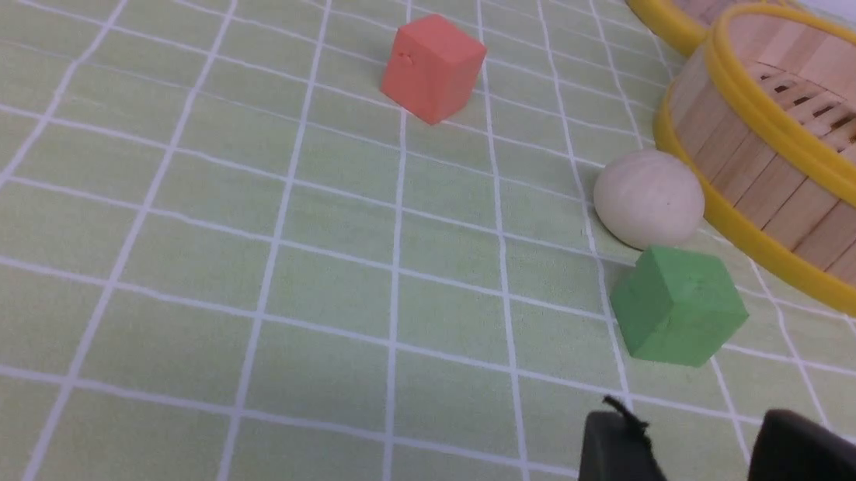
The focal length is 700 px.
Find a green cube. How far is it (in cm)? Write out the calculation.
Location: (679, 309)
Edges: (630, 354), (719, 260)
Size in pixels = √((719 - 630)² + (354 - 260)²) = 129 px
True size ≈ 5.5 cm
Distance = focal length · true size / size in pixels = 700 · 5.5 / 129 = 29.8 cm
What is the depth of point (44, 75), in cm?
28.8
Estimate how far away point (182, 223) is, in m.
0.262
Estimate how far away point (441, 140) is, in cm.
35.2
